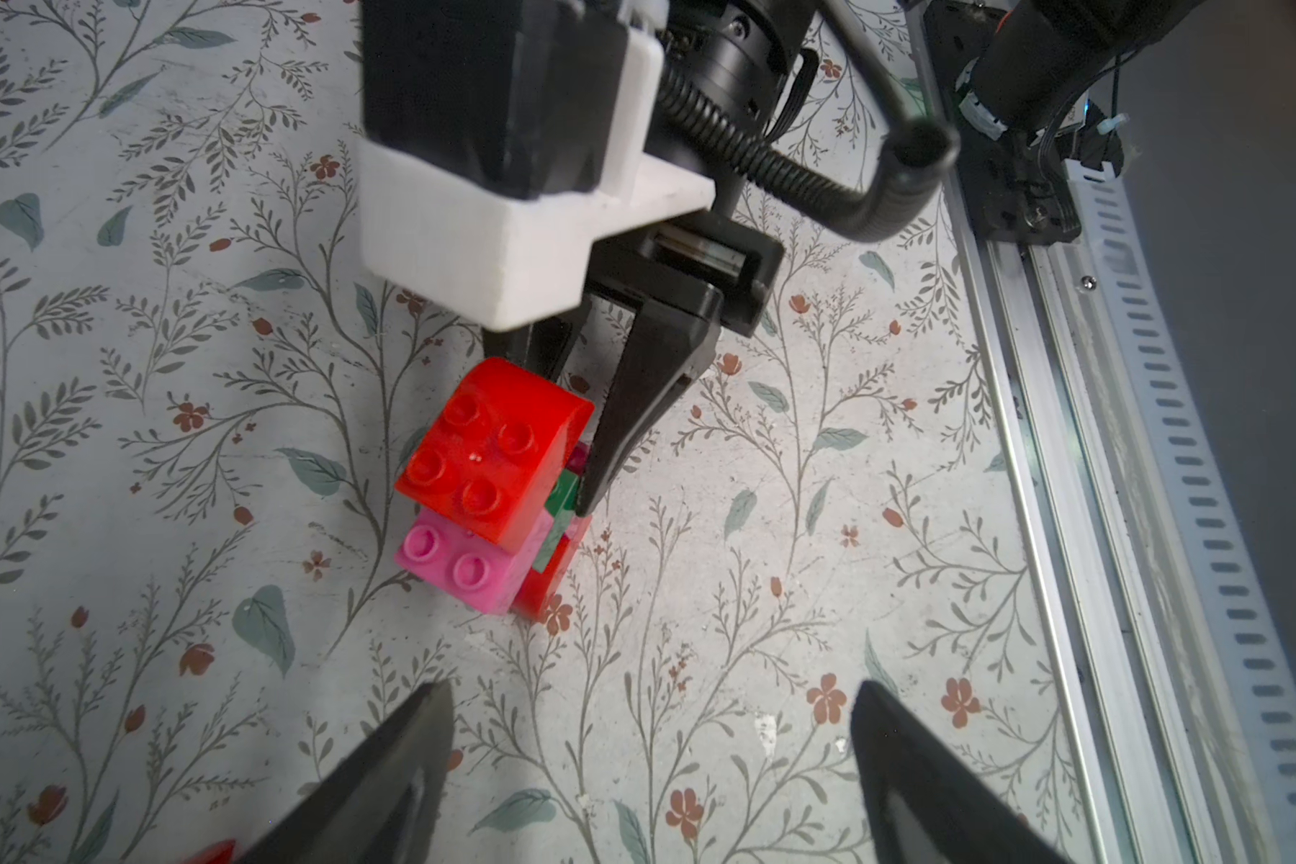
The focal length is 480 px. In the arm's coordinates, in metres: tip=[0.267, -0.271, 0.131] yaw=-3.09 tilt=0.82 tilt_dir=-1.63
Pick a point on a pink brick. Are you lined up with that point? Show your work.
Pink brick: pixel (491, 586)
Going straight down, the gripper lands at: (616, 656)
Gap right in the image ≈ -0.038 m
Gap up in the image ≈ 0.023 m
Image right, in the arm's axes = (cos(yaw), sin(yaw)) = (cos(-3.09), sin(-3.09)) = (-0.999, -0.052)
Image up, in the arm's axes = (-sin(yaw), cos(yaw)) = (0.052, -0.999)
Move = gap right · image right + gap up · image up = -0.038 · (-0.999, -0.052) + 0.023 · (0.052, -0.999) = (0.039, -0.021) m
New position = tip + move = (0.267, -0.271) + (0.039, -0.021) = (0.306, -0.292) m
Distance to move = √(0.039² + (-0.021)²) = 0.044 m
Lined up (within 0.02 m)? 0.044 ≥ 0.02, so no
